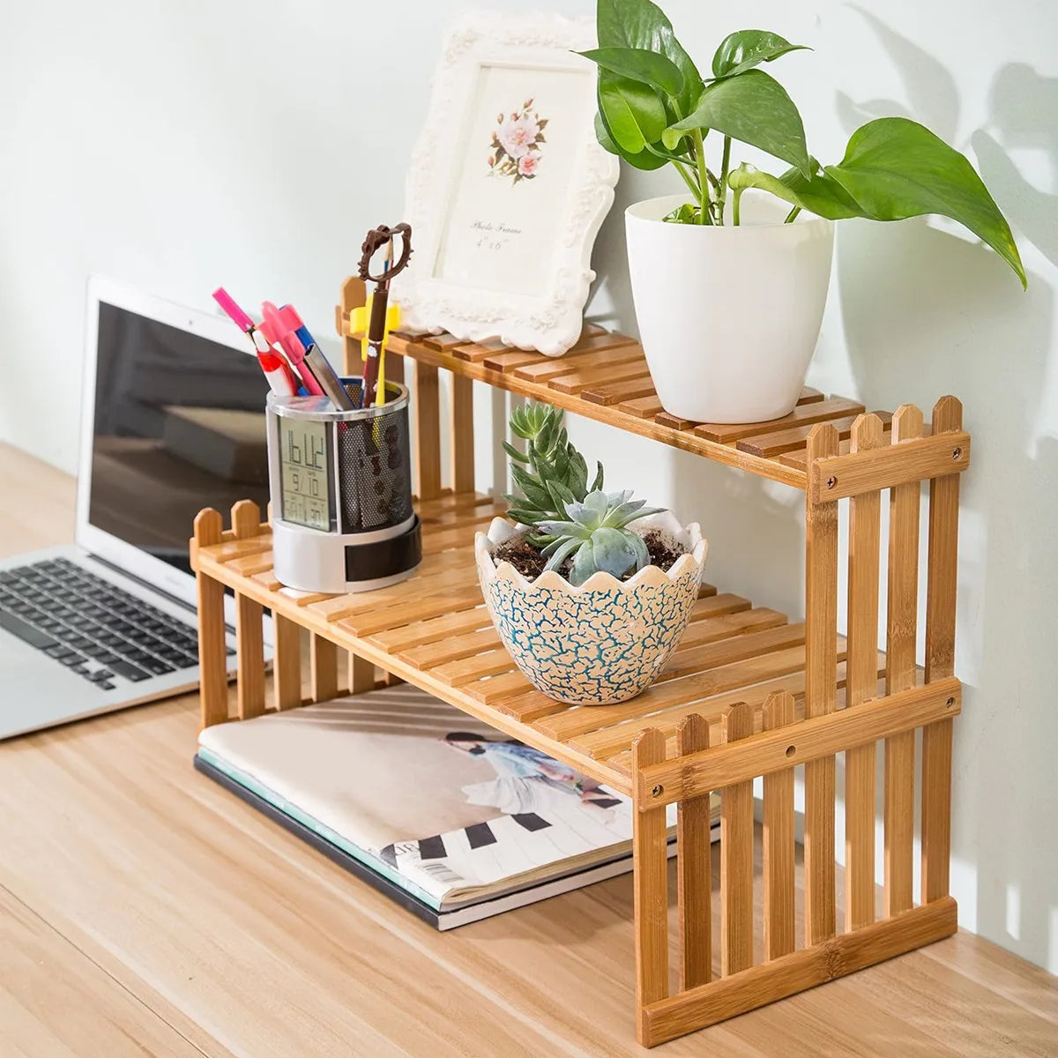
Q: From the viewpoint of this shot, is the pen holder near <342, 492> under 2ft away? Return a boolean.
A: False
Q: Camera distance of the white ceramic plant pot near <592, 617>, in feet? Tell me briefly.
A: Around 3.8ft.
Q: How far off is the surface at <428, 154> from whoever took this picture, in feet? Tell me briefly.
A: The surface at <428, 154> sits about 4.5ft away.
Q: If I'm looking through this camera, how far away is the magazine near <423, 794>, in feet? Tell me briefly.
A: About 4.3ft from the camera.
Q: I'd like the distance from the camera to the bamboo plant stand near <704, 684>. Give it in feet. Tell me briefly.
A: 4.0ft from the camera.
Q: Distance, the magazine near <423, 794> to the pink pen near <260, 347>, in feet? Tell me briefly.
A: Straight line: 0.8ft.
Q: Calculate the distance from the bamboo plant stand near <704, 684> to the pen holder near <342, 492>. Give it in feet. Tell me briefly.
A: About 0.7ft.
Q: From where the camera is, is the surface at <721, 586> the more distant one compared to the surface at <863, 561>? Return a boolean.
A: True
